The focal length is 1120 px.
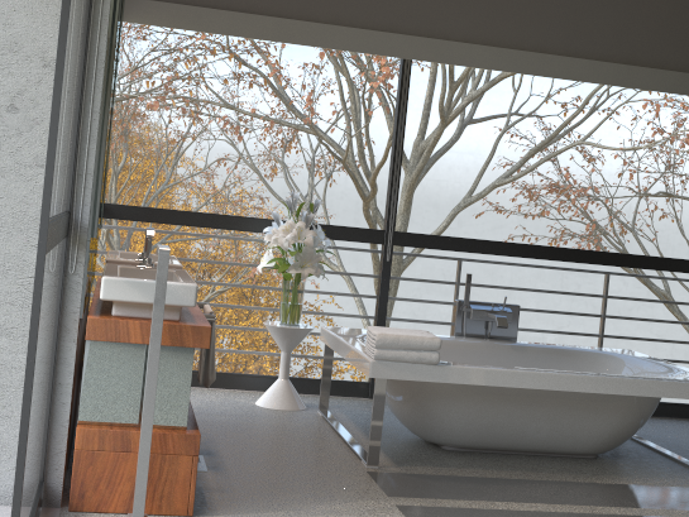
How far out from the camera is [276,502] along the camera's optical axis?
450 cm

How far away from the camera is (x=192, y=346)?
4.15 metres

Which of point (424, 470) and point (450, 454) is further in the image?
point (450, 454)

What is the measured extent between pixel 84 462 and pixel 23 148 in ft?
3.78

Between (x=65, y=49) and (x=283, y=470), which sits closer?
(x=65, y=49)

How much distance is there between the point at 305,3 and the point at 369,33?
447mm

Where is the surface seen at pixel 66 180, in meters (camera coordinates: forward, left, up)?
(3.59, 0.89, 0.25)

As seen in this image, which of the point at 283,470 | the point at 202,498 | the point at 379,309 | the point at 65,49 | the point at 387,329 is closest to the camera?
the point at 65,49

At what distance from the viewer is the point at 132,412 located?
4.18 metres

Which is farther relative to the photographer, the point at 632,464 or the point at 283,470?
the point at 632,464

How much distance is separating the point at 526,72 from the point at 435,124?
171cm

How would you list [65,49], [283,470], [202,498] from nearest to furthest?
[65,49]
[202,498]
[283,470]

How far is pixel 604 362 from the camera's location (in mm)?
6579

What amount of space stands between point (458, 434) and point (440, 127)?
14506 millimetres

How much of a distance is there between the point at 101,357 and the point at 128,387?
15 centimetres

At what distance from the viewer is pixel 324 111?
28.8ft

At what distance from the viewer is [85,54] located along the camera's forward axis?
4.04 m

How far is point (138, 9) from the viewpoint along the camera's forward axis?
6739 mm

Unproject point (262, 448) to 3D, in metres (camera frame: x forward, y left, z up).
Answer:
(5.46, 0.40, -0.92)

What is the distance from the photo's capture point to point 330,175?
2189cm

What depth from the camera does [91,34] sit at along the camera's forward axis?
4.05 m

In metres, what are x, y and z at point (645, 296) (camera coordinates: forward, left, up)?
(9.30, -2.50, -0.31)

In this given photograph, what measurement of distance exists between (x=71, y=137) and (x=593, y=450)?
11.3ft
